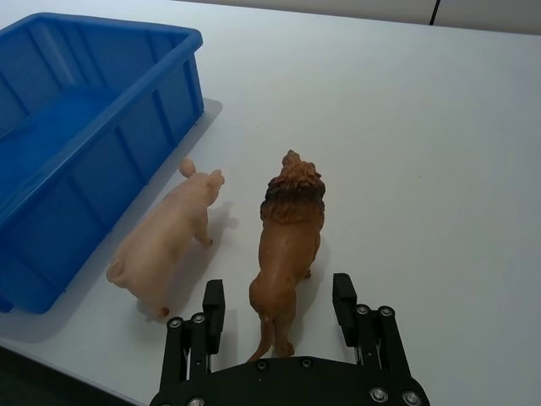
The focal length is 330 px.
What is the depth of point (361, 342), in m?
0.133
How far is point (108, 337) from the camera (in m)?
0.184
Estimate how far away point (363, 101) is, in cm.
31.9
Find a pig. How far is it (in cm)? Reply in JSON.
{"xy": [165, 242], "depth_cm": 17.2}
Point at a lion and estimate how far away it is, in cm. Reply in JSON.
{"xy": [290, 228], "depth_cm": 16.0}
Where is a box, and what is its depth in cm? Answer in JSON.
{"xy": [95, 159], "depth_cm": 19.6}
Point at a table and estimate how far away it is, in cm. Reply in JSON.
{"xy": [439, 152], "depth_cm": 27.0}
